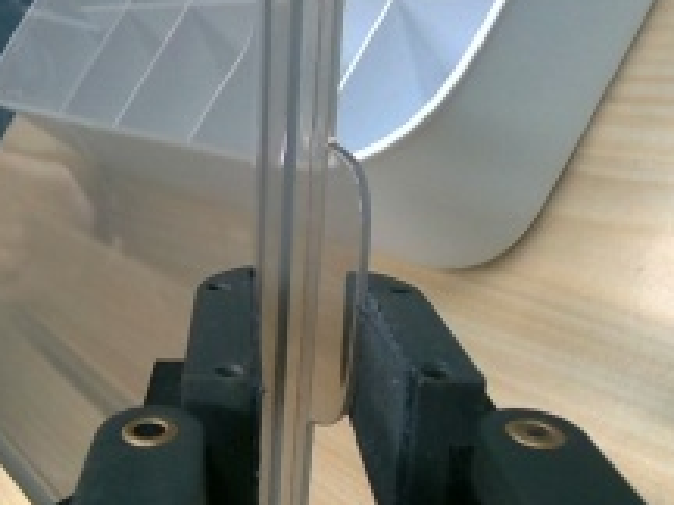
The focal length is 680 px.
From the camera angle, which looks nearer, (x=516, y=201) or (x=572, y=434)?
(x=572, y=434)

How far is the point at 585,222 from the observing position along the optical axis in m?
0.228

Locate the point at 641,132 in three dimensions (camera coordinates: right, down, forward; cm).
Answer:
(9.5, -3.8, 23.2)

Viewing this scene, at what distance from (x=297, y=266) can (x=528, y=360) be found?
0.468ft

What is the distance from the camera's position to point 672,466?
0.183 meters

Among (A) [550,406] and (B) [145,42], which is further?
(A) [550,406]

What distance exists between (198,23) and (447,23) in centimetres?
11.0

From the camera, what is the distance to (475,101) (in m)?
0.179

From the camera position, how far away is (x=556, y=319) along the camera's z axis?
8.55 inches

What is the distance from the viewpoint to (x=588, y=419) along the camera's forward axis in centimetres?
19.9

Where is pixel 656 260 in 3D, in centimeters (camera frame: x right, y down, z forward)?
(9.1, 0.3, 21.0)

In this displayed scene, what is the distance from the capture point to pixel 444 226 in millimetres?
206

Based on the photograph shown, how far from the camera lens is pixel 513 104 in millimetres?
193

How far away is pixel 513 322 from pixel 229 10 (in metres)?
0.136

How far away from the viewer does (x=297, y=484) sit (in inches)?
3.69

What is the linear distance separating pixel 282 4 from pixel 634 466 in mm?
161

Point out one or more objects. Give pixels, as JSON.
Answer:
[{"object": "lid", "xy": [51, 148]}]

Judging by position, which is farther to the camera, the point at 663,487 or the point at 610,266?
the point at 610,266
